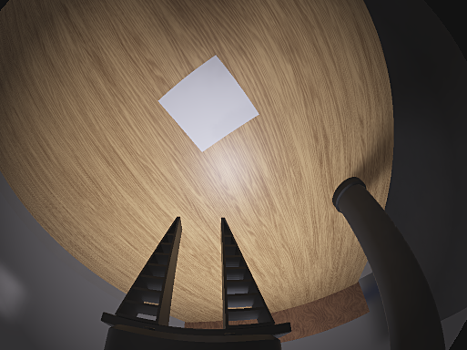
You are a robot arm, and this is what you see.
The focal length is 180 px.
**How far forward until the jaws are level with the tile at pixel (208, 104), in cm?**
16.6 centimeters

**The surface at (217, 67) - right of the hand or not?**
Yes

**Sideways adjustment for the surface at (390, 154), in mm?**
Right: 418 millimeters

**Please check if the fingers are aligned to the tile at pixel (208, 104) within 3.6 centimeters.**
No

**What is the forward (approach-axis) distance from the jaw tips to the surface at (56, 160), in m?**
0.182 meters

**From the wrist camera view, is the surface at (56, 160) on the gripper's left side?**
Yes

